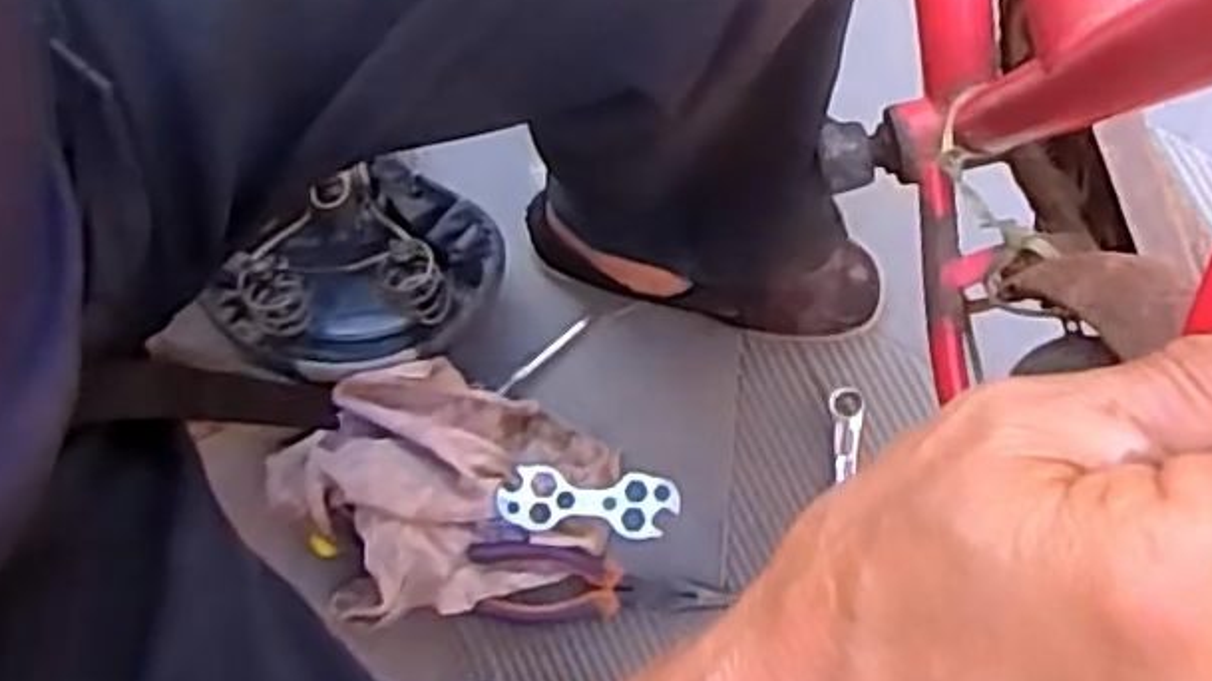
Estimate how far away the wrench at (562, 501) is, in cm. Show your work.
Edge pixels: (494, 495), (681, 509)
Real size parallel to the image plane ≈ 13.2 cm
Apparent size = sqrt((681 - 494)^2 + (509 - 495)^2) = 188 px
Focal length ≈ 1140 px
Distance = focal length * real size / apparent size = 1140 * 13.2 / 188 = 80.0 cm
